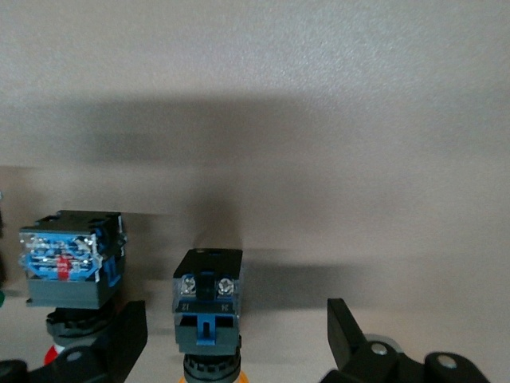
> Is the button at (207, 308) less than 50 millimetres from the gripper's fingertips? Answer yes or no.
Yes
